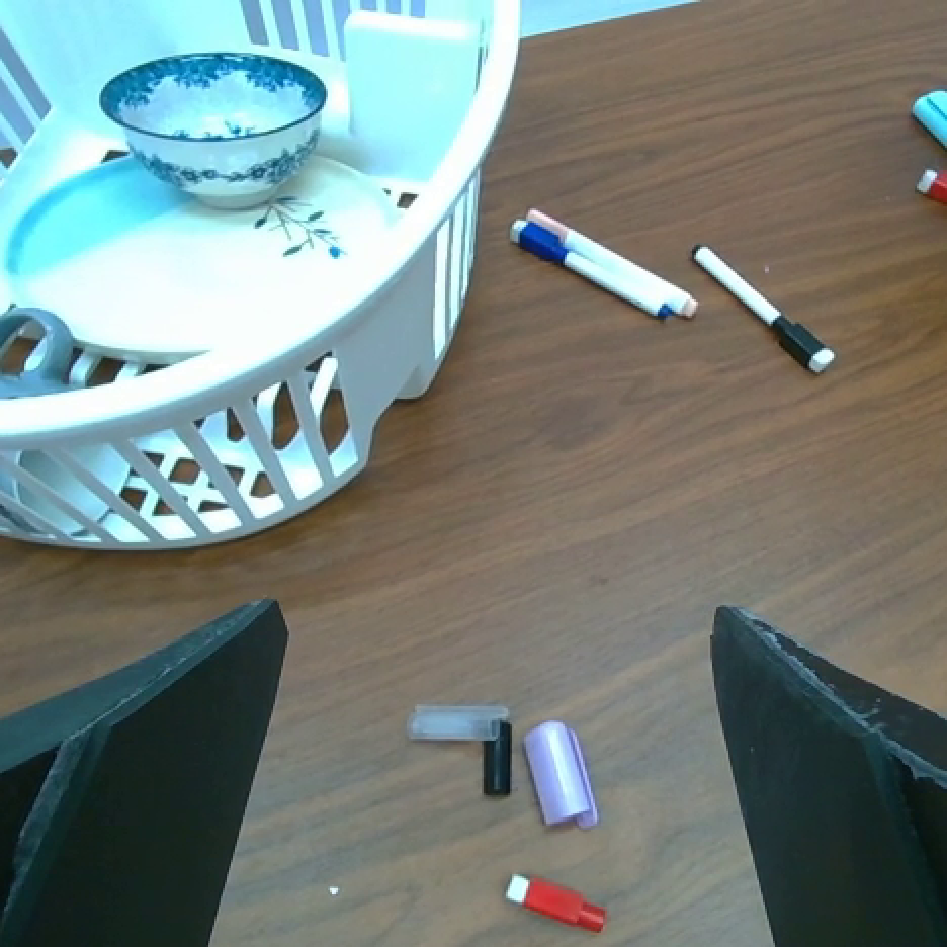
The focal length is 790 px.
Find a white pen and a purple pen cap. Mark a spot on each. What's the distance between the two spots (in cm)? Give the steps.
White pen: at (533, 237), depth ≈ 48.0 cm
Purple pen cap: at (555, 757), depth ≈ 33.4 cm
Offset in the image plane ≈ 26.7 cm
Depth offset = 48.0 − 33.4 = 14.6 cm
Straight-line distance = √(offset in the image plane² + depth offset²) = √(26.7² + 14.6²) = 30.4 cm
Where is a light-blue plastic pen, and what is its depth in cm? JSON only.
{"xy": [937, 110], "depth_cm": 54.6}
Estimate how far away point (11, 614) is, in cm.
37.2
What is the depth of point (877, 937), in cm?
7.9
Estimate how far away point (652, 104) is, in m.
0.56
